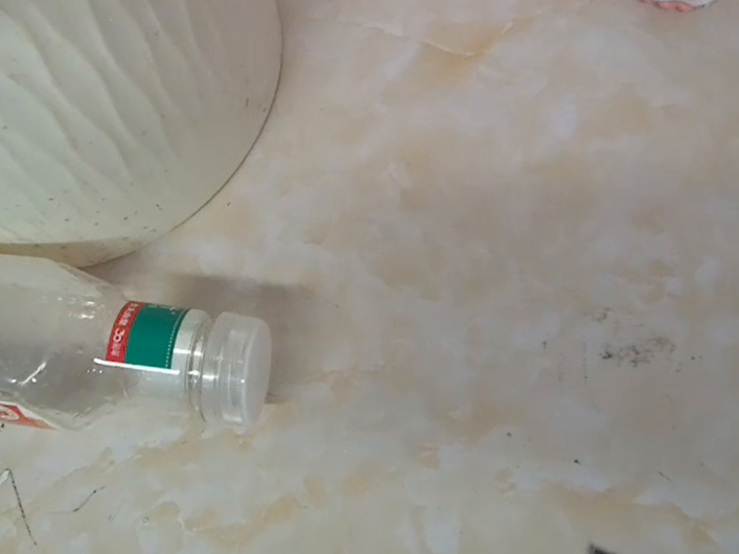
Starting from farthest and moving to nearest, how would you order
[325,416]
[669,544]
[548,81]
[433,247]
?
[548,81]
[433,247]
[325,416]
[669,544]

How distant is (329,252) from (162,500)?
0.409 ft

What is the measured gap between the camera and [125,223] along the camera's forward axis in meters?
0.306

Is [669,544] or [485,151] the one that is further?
[485,151]

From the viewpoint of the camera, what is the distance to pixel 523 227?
32.3cm

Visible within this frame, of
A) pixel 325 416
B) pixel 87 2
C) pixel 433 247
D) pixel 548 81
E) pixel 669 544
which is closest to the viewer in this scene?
pixel 87 2

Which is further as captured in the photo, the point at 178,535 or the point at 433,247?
the point at 433,247

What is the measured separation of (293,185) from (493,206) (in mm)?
95

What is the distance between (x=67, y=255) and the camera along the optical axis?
1.044 ft

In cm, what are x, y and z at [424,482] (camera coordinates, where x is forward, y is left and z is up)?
(29.1, -1.9, -7.4)

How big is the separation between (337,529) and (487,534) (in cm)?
5.7

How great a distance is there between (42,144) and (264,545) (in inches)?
6.68

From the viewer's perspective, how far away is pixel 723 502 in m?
0.280

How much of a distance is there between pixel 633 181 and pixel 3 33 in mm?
261

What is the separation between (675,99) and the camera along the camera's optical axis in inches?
13.23

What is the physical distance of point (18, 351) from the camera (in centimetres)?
26.5

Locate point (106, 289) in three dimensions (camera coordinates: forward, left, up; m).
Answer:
(0.283, 0.111, -0.004)

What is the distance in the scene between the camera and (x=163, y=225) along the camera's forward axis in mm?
321

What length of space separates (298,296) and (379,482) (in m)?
0.083

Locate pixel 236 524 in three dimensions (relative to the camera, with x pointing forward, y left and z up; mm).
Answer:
(292, 57, -93)

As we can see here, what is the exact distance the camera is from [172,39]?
229 mm

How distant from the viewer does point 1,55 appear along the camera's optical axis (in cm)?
17.9
